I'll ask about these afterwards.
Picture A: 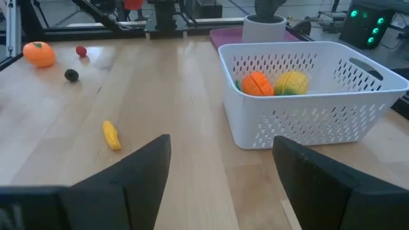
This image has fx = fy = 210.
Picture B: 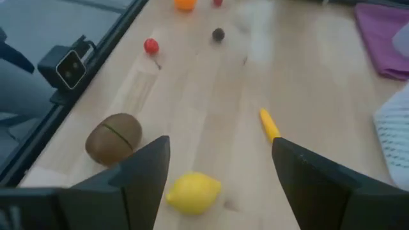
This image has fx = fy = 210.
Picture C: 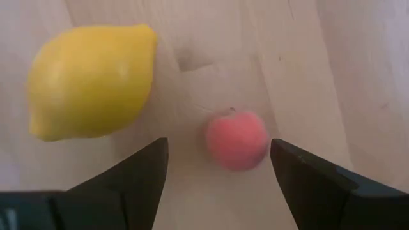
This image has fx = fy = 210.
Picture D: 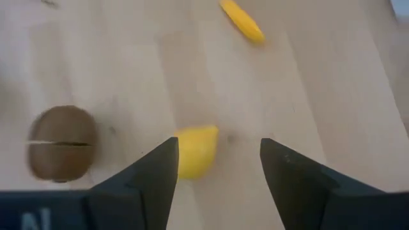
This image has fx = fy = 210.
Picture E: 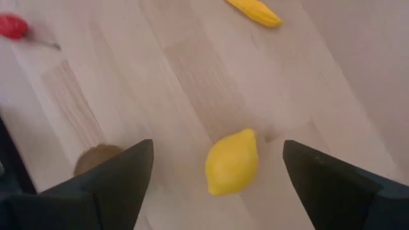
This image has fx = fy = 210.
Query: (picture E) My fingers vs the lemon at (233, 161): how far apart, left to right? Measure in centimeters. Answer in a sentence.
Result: Relative to the jaws, the side-to-side position of the lemon at (233, 161) is 1.3 cm to the right.
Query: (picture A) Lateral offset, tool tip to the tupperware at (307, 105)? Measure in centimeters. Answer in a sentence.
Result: The side-to-side move that centers the gripper on the tupperware at (307, 105) is 9.7 cm to the right.
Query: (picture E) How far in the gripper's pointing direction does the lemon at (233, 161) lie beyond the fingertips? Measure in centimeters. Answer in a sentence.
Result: Projected onto the approach axis, the distance from the fingertips to the lemon at (233, 161) comes to 4.9 cm.
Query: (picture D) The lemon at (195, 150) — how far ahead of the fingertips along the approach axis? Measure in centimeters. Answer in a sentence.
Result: Counting only the direction the gripper points, the lemon at (195, 150) is ahead of the jaw tips by 6.0 cm.
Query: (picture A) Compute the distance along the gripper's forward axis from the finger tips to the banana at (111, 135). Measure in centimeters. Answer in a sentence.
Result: Along the gripper's pointing direction, the banana at (111, 135) lies ahead of the fingertips by 14.8 cm.
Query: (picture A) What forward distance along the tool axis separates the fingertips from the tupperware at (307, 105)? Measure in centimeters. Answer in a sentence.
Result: Ignoring sideways offset, the tupperware at (307, 105) is ahead of the fingertips along the gripper's axis by 10.8 cm.
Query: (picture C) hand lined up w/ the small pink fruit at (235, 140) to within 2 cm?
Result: Yes.
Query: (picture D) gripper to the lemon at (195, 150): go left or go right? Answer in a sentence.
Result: To center on the lemon at (195, 150), the arm must translate left.
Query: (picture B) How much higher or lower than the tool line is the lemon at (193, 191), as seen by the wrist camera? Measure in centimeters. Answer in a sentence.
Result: In tool coordinates, the vertical delta from the gripper's pointing axis to the lemon at (193, 191) is 9.6 cm down.
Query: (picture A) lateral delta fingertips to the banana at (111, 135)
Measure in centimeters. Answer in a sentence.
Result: The sideways correction needed to align the end effector with the banana at (111, 135) is 13.3 cm to the left.
